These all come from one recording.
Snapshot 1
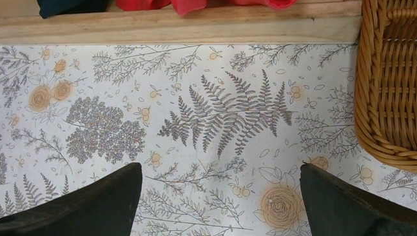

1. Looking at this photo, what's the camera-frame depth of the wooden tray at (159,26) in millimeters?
About 321 millimeters
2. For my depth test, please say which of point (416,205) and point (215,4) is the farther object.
Point (215,4)
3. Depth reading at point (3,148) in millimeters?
About 416 millimeters
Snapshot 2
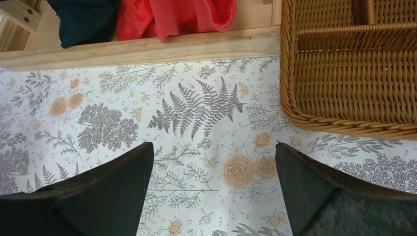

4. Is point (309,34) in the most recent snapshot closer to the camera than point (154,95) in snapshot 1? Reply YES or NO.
YES
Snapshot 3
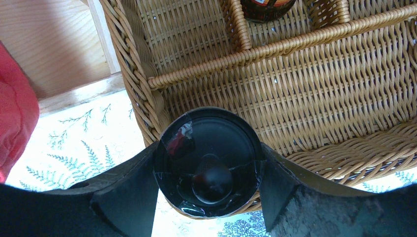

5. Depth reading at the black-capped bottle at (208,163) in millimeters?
About 108 millimeters
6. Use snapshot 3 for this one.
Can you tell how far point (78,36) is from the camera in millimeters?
About 223 millimeters
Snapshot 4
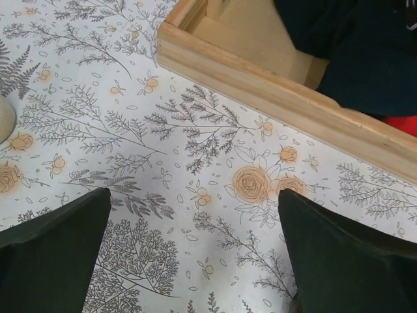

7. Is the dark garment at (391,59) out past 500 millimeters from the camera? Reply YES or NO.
NO
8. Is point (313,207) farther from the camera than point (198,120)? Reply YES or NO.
NO
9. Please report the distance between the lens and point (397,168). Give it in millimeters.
About 300 millimeters
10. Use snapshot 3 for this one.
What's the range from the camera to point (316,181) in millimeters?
About 72 millimeters
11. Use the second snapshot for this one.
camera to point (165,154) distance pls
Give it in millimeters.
About 352 millimeters
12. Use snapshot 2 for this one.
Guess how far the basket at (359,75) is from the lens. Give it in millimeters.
About 298 millimeters
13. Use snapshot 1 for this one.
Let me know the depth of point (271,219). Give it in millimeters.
About 275 millimeters
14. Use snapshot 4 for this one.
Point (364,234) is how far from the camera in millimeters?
About 87 millimeters
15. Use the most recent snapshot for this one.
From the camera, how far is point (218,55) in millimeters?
About 277 millimeters
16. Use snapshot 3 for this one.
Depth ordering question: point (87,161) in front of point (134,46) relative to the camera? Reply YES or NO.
NO
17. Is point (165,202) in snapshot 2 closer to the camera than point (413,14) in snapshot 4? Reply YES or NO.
NO
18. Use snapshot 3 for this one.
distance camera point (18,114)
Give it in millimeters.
About 136 millimeters
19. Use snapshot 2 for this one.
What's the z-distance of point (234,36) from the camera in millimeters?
About 316 millimeters
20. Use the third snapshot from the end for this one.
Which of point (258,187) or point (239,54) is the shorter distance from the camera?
Point (258,187)
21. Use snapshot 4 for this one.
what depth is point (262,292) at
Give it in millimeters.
About 250 millimeters
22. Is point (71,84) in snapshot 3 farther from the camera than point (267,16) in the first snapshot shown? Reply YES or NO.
NO
